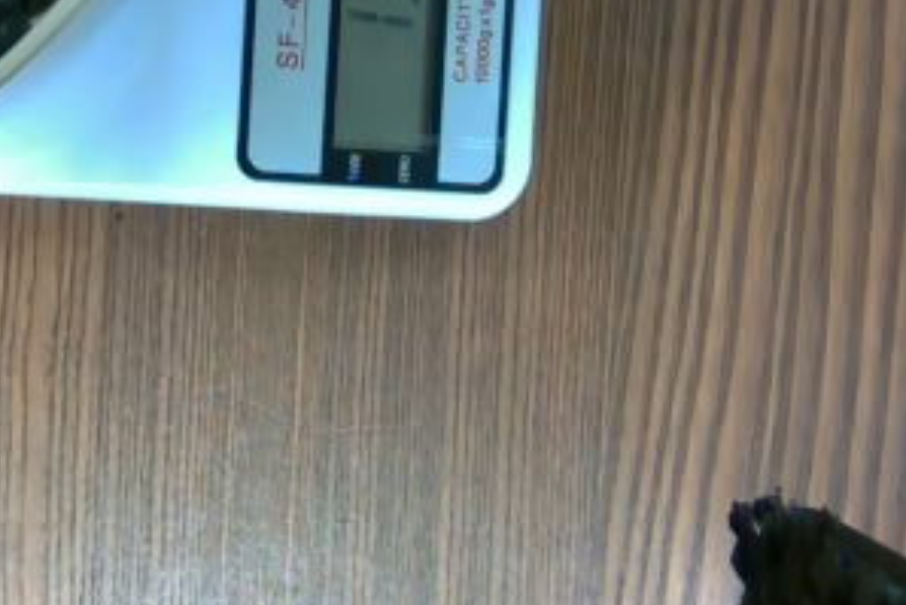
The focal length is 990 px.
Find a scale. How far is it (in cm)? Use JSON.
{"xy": [299, 77], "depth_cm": 20.0}
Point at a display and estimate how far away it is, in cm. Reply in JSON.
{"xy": [381, 123], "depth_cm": 20.3}
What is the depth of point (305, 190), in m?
0.201
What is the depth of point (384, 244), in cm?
22.2
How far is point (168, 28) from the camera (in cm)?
19.6
